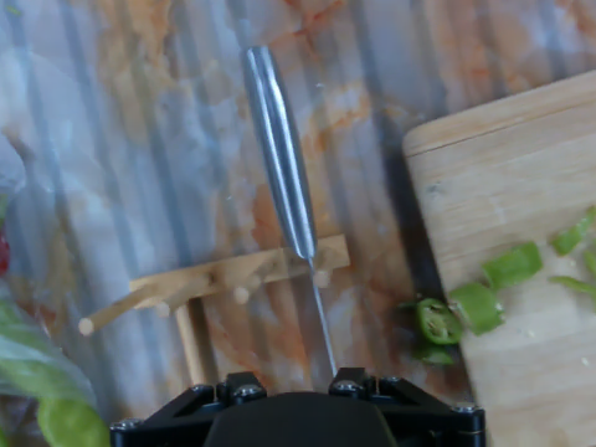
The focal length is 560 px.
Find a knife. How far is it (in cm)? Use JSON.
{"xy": [271, 116], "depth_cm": 30.1}
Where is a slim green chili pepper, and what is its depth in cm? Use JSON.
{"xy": [509, 268], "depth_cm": 35.7}
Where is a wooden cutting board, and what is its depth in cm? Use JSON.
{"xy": [577, 144], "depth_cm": 36.1}
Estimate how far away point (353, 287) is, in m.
0.400
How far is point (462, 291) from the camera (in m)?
0.366
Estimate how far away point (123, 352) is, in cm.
42.3
